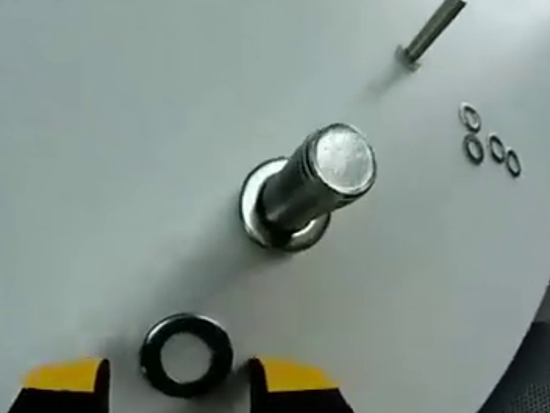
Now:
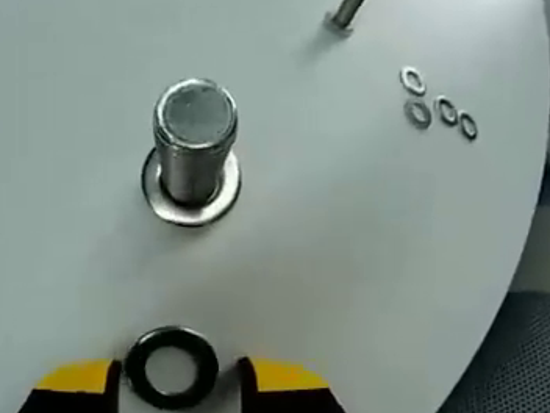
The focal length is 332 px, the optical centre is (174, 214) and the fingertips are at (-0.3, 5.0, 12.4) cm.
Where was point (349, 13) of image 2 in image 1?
[420, 48]
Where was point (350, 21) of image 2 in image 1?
[420, 55]
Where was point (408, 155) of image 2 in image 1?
[461, 189]
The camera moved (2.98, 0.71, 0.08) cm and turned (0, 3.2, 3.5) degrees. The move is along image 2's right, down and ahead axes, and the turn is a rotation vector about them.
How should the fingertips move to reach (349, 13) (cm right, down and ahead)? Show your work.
Same point in image 1: (420, 48)
Lens distortion: too large to triangulate
Estimated depth ≈ 13.3 cm
Right of the camera ≈ 9.2 cm
Down from the camera ≈ -10.6 cm
From the fingertips = (right, down, depth) - fingertips = (9.2, -10.6, 13.3) - (-0.3, 5.0, 12.4) = (9.5, -15.6, 0.9) cm
Between the fingers? no
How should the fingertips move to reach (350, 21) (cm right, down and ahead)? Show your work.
Same point in image 1: (420, 55)
Lens distortion: too large to triangulate
Estimated depth ≈ 13.8 cm
Right of the camera ≈ 9.5 cm
Down from the camera ≈ -10.4 cm
From the fingertips = (right, down, depth) - fingertips = (9.5, -10.4, 13.8) - (-0.3, 5.0, 12.4) = (9.8, -15.4, 1.4) cm
Between the fingers? no
